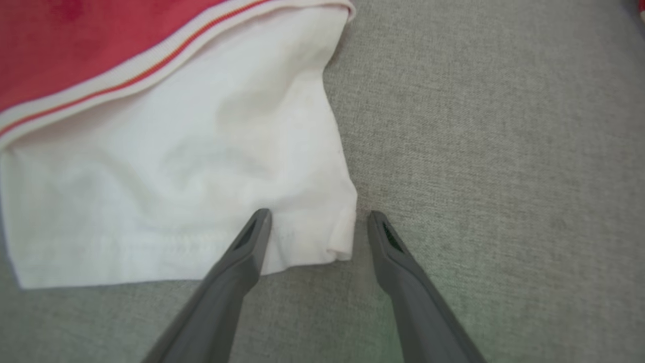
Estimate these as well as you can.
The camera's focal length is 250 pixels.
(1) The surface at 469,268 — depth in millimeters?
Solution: 93 mm, roughly.
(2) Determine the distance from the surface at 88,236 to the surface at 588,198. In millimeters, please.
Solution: roughly 203 mm
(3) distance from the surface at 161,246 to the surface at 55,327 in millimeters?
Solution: ~61 mm
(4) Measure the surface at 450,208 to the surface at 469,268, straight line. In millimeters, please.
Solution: Just about 23 mm.
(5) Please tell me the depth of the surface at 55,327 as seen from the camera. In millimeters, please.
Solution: 93 mm or so.
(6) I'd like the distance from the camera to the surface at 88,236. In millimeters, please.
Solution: Somewhere near 89 mm.
